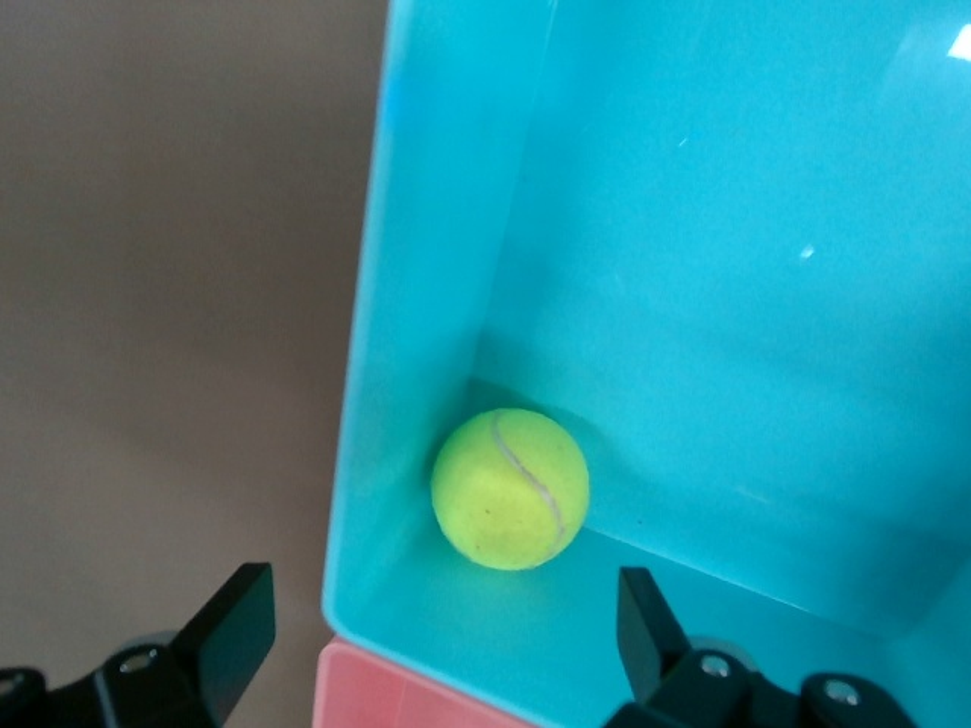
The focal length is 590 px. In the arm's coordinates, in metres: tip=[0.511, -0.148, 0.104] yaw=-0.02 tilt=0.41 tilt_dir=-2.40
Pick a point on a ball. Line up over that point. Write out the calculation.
Ball: pixel (510, 489)
Going straight down, the gripper lands at: (514, 453)
Error right in the image ≈ 0.001 m
Error up in the image ≈ -0.012 m
Image right, in the arm's axes = (cos(yaw), sin(yaw)) = (cos(-0.02), sin(-0.02)) = (1.000, -0.020)
Image up, in the arm's axes = (-sin(yaw), cos(yaw)) = (0.020, 1.000)
Move = error right · image right + error up · image up = 0.001 · (1.000, -0.020) + (-0.012) · (0.020, 1.000) = (0.001, -0.012) m
New position = tip + move = (0.511, -0.148) + (0.001, -0.012) = (0.512, -0.160) m
Length of the move = √(0.001² + (-0.012)²) = 0.012 m
Lined up to begin with (within 0.02 m)? 0.012 < 0.02, so yes
